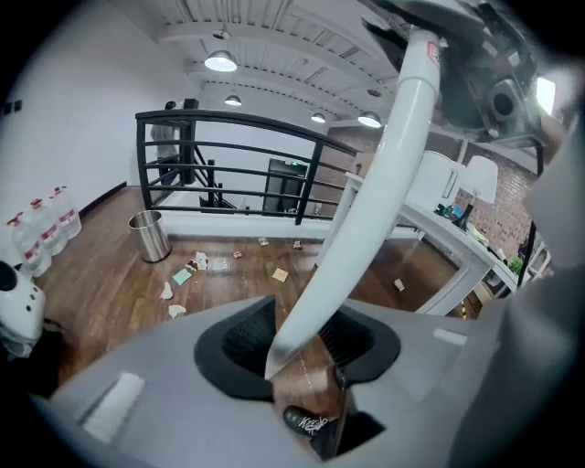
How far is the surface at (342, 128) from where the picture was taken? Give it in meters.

4.772

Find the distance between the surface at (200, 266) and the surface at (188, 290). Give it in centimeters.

19.1

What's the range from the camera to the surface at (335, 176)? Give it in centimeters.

533.4

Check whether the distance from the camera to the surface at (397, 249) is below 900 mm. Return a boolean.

false

